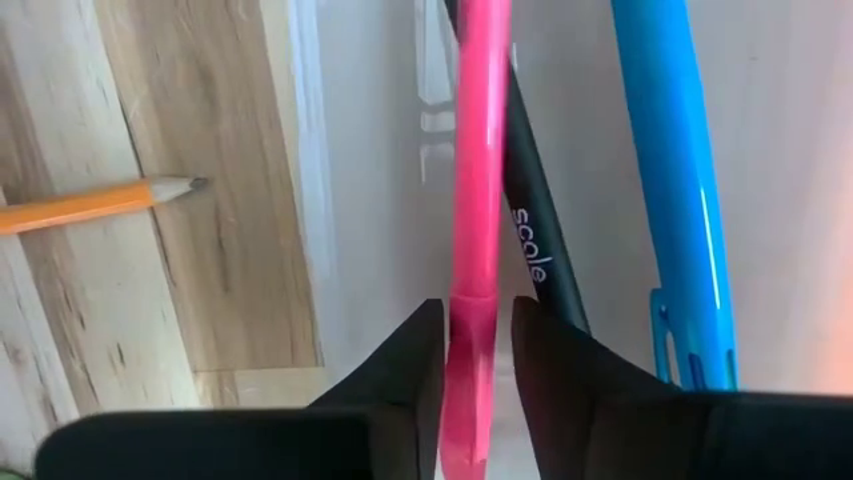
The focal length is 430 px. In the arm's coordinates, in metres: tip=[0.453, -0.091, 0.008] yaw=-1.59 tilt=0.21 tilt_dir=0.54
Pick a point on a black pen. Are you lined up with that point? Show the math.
Black pen: at (535, 254)
Spot straight below the gripper: (476, 313)
Error right in the picture ≈ 0.013 m
Error up in the picture ≈ 0.018 m
Picture right, in the arm's axes = (cos(yaw), sin(yaw)) = (cos(-1.59), sin(-1.59)) = (-0.019, -1.000)
Picture up, in the arm's axes = (-sin(yaw), cos(yaw)) = (1.000, -0.019)
Move = error right × picture right + error up × picture up = 0.013 × (-0.019, -1.000) + 0.018 × (1.000, -0.019) = (0.018, -0.013) m
Target = tip + move = (0.453, -0.091) + (0.018, -0.013) = (0.471, -0.104) m
Distance to move = √(0.018² + (-0.013)²) = 0.022 m
Lined up (within 0.02 m)? 0.022 ≥ 0.02, so no
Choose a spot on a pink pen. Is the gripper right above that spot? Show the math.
Pink pen: at (481, 159)
Spot straight below the gripper: (476, 313)
Error right in the picture ≈ 0.000 m
Error up in the picture ≈ 0.039 m
Picture right, in the arm's axes = (cos(yaw), sin(yaw)) = (cos(-1.59), sin(-1.59)) = (-0.019, -1.000)
Picture up, in the arm's axes = (-sin(yaw), cos(yaw)) = (1.000, -0.019)
Move = error right × picture right + error up × picture up = 0.000 × (-0.019, -1.000) + 0.039 × (1.000, -0.019) = (0.039, -0.001) m
Target = tip + move = (0.453, -0.091) + (0.039, -0.001) = (0.492, -0.092) m
Distance to move = √(0.039² + (-0.001)²) = 0.039 m
Lined up (within 0.02 m)? 0.039 ≥ 0.02, so no
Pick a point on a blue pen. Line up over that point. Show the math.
Blue pen: at (667, 159)
Spot straight below the gripper: (476, 313)
Error right in the picture ≈ 0.037 m
Error up in the picture ≈ 0.039 m
Picture right, in the arm's axes = (cos(yaw), sin(yaw)) = (cos(-1.59), sin(-1.59)) = (-0.019, -1.000)
Picture up, in the arm's axes = (-sin(yaw), cos(yaw)) = (1.000, -0.019)
Move = error right × picture right + error up × picture up = 0.037 × (-0.019, -1.000) + 0.039 × (1.000, -0.019) = (0.038, -0.038) m
Target = tip + move = (0.453, -0.091) + (0.038, -0.038) = (0.491, -0.129) m
Distance to move = √(0.038² + (-0.038)²) = 0.054 m
Lined up already (within 0.02 m)? 0.054 ≥ 0.02, so no
